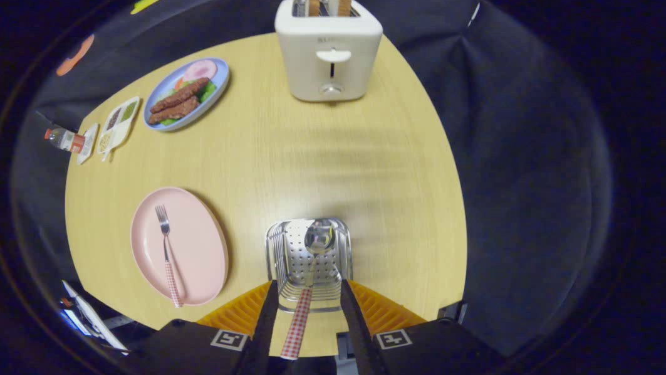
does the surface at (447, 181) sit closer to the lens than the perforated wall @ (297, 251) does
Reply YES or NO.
NO

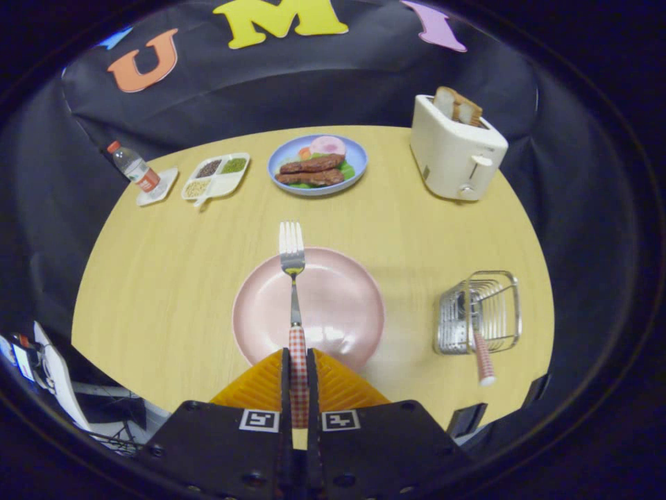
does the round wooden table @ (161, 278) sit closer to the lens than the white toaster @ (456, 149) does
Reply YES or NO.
NO

